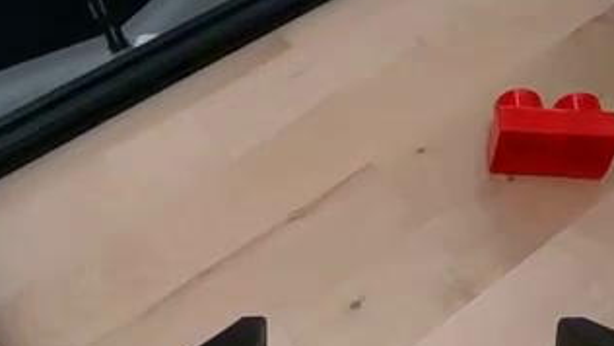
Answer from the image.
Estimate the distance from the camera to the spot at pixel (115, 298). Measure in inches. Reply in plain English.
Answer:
Along the camera's viewing axis, the spot at pixel (115, 298) is 12.5 inches out.
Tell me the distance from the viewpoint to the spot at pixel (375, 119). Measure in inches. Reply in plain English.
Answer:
The z-distance from the camera to the spot at pixel (375, 119) is 14.5 inches.
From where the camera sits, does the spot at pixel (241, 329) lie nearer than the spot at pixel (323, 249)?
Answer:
Yes.
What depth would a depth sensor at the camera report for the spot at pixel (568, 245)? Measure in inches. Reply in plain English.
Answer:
Looking through the camera, the spot at pixel (568, 245) is about 12.4 inches away.
